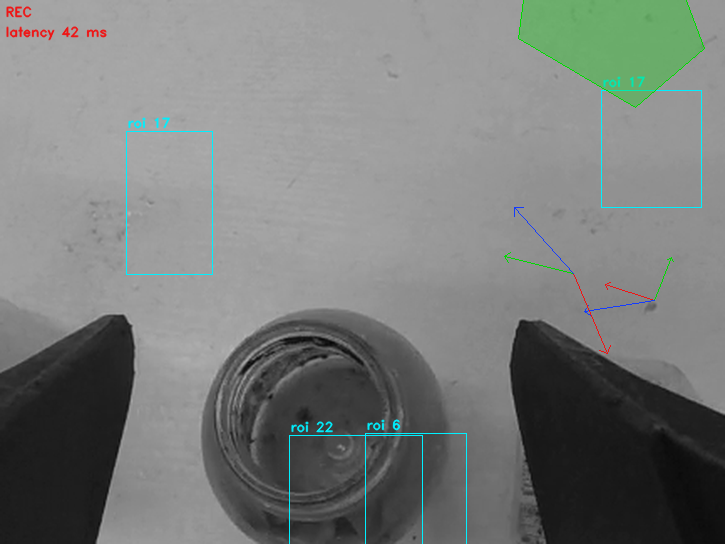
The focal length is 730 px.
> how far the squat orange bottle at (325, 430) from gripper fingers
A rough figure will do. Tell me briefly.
My estimate: 20 mm.
